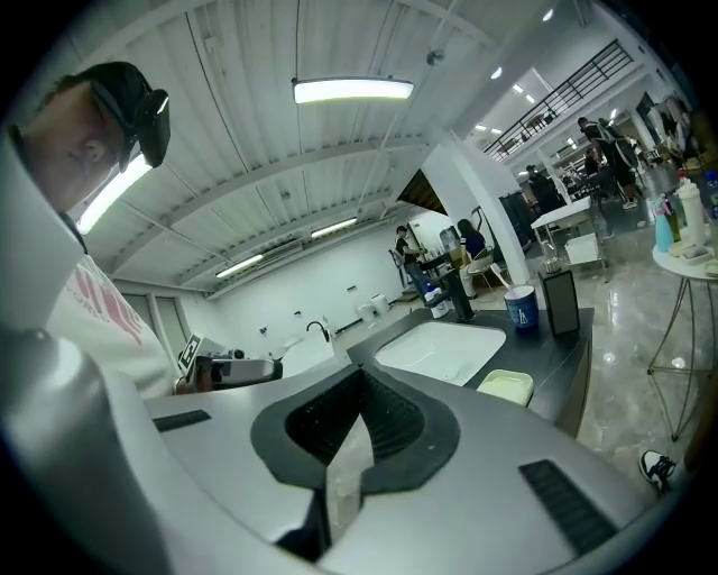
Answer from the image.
<question>how far the point at <408, 193> from the point at <272, 240>
Give it in m. Answer in JSON.</question>
<answer>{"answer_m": 3.53}</answer>
<question>How far would I have to move to get from the point at <291, 209> to the point at <360, 349> in a straight line? Give it in m. Answer in JSON.</question>
<answer>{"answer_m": 3.09}</answer>
<question>distance from camera to the point at <360, 349>? Give it in m. Answer in JSON.</question>
<answer>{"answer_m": 0.76}</answer>
<question>Need the closer of the point at <272, 240> and the point at <408, 193> to the camera. Answer in JSON.</question>
<answer>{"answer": "point at <272, 240>"}</answer>
<question>Please report the distance between the lens and the point at <291, 209>. Give it in m. Answer in JSON.</question>
<answer>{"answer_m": 2.98}</answer>
<question>Would you say the point at <273, 219> or the point at <484, 290> is farther from the camera? Answer in JSON.</question>
<answer>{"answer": "point at <273, 219>"}</answer>
